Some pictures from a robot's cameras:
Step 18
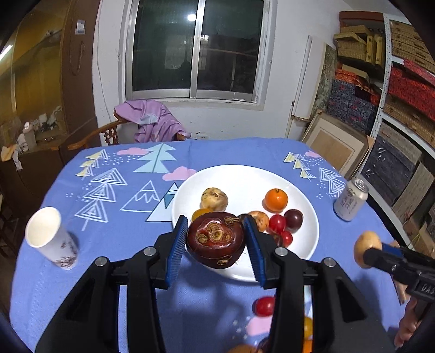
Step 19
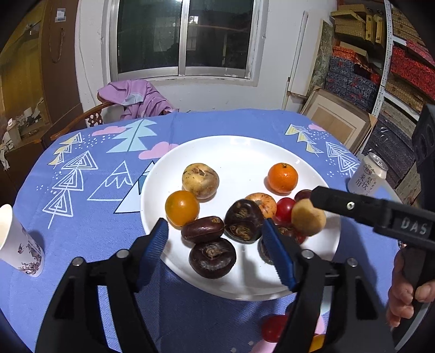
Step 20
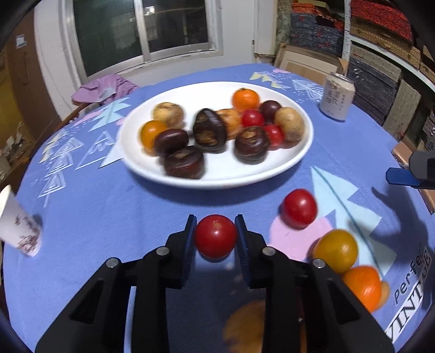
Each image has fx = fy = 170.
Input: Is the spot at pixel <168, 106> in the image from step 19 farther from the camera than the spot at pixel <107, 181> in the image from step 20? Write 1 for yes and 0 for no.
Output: 1
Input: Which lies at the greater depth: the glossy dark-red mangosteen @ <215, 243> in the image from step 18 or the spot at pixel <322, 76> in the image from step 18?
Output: the spot at pixel <322, 76> in the image from step 18
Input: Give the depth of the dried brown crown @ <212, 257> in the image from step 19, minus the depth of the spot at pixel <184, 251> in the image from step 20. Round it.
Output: 5 cm
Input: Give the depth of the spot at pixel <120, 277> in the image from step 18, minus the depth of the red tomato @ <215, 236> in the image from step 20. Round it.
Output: -4 cm
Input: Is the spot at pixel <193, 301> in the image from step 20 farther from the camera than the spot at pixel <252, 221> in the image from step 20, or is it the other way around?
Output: the spot at pixel <252, 221> in the image from step 20
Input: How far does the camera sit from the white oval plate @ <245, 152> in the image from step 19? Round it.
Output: 29 cm
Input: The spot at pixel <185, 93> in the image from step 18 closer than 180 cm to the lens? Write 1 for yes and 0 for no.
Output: 1
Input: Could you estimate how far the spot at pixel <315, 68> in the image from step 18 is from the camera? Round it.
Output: 104 cm
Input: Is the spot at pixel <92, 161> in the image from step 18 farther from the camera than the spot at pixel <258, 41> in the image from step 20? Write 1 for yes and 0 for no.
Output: 0
